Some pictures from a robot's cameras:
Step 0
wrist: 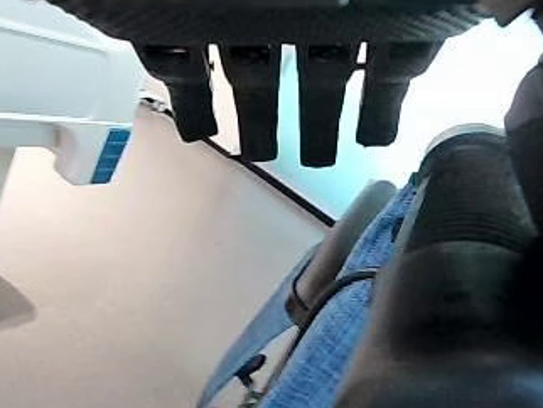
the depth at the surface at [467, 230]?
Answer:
about 6.4 centimetres
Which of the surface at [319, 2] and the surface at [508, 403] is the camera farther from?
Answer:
the surface at [319, 2]
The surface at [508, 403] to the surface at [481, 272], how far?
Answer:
about 1.8 centimetres
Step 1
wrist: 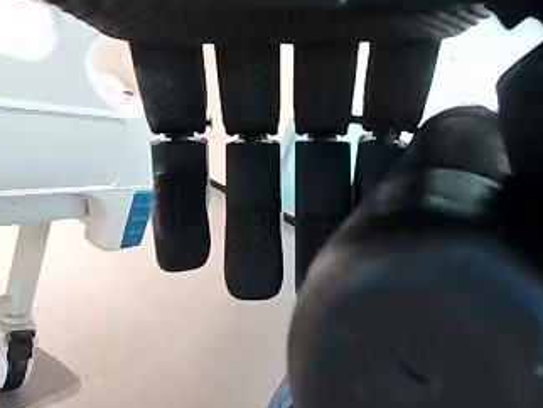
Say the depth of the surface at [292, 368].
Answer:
about 5.3 centimetres
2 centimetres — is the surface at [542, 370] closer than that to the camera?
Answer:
no
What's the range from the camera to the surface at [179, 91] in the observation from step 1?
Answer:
about 11.9 centimetres
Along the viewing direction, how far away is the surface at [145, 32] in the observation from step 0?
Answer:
about 7.7 centimetres
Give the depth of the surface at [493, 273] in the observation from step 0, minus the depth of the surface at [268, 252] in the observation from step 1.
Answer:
-7.7 centimetres
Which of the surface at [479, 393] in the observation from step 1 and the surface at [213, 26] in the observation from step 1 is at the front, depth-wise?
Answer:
the surface at [479, 393] in the observation from step 1
